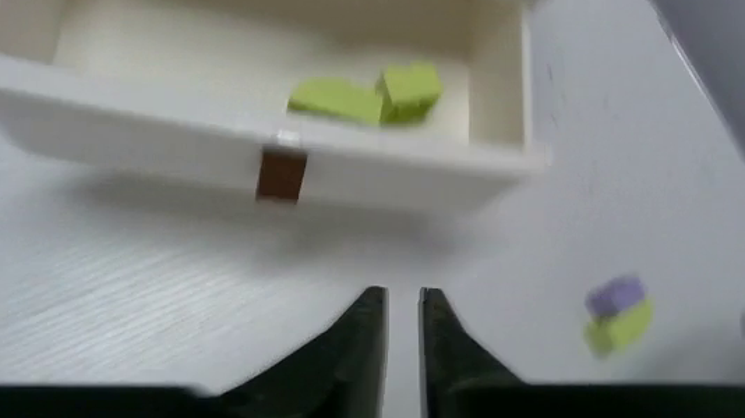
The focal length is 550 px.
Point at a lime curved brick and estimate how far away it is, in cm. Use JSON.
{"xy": [331, 96], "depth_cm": 29.4}
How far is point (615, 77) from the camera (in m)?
0.503
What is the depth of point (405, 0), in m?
0.328
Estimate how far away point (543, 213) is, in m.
0.440
